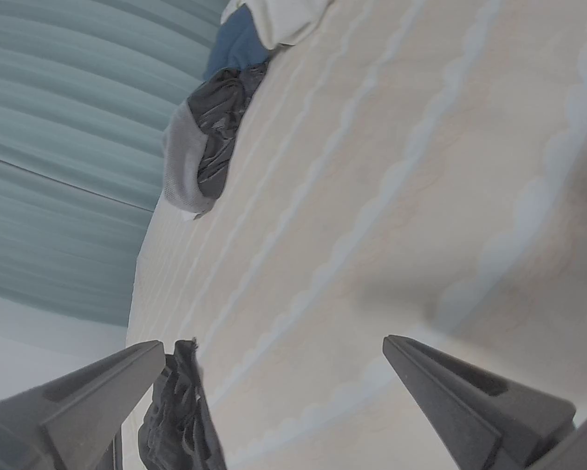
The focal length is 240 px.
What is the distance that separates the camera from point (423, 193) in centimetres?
12.7

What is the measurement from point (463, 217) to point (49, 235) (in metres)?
2.347

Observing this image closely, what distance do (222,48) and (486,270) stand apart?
481mm

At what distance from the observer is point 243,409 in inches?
7.75

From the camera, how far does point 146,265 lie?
96.0 centimetres

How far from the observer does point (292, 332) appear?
18.0cm

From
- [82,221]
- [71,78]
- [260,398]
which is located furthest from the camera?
[82,221]

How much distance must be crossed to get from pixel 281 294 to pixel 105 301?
260.2cm

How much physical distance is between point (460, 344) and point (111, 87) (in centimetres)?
172.9

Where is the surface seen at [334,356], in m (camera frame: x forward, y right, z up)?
(0.145, 0.027, -0.077)

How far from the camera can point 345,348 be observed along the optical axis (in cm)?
14.1

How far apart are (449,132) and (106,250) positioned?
2233mm

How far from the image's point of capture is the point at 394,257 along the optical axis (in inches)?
5.22

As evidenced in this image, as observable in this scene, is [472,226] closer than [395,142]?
Yes

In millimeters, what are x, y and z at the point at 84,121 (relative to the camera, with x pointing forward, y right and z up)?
(1058, -1272, 696)

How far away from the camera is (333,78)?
0.217 m

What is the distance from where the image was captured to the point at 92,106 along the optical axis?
1.032m

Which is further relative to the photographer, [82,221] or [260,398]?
[82,221]

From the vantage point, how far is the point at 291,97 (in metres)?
0.277

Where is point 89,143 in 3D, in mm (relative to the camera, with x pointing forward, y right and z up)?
(1150, -1290, 579)

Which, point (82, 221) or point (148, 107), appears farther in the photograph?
point (82, 221)

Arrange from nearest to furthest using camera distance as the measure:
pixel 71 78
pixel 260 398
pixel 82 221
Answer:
pixel 260 398
pixel 71 78
pixel 82 221

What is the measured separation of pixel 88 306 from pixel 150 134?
6.174 feet
